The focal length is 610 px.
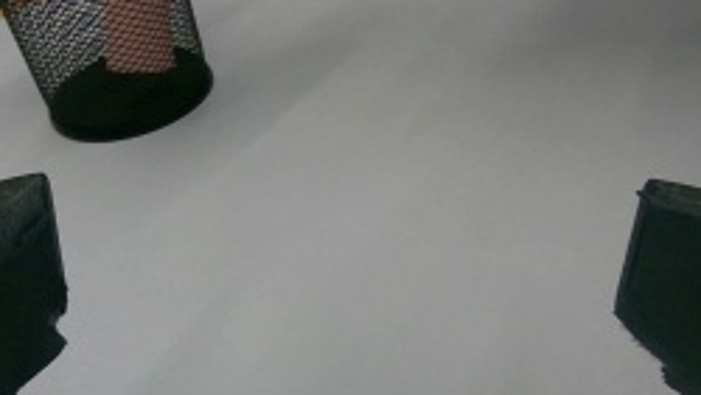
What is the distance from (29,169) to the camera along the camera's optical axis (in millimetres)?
261

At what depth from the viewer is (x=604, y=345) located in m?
0.167

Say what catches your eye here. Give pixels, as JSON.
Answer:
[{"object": "black mesh cup", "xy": [102, 18]}]

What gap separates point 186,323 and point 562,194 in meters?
0.135

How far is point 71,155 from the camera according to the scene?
0.873 ft

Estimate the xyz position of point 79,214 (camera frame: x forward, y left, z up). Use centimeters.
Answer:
(23.2, 10.7, -0.7)

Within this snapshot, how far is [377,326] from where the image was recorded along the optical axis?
0.582ft

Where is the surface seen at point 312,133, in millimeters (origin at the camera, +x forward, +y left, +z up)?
(263, 17, 28)

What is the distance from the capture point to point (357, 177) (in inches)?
9.27

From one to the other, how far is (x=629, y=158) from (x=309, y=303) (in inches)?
5.15

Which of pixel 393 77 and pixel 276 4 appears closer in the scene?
pixel 393 77

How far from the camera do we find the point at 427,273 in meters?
0.193

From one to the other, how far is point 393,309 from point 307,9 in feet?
0.785

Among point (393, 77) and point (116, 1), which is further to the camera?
point (393, 77)

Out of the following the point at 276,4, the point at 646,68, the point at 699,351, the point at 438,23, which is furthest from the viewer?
the point at 276,4

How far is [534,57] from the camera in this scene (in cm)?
29.7

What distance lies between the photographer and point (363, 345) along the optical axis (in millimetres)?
172

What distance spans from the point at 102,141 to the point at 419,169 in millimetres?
146
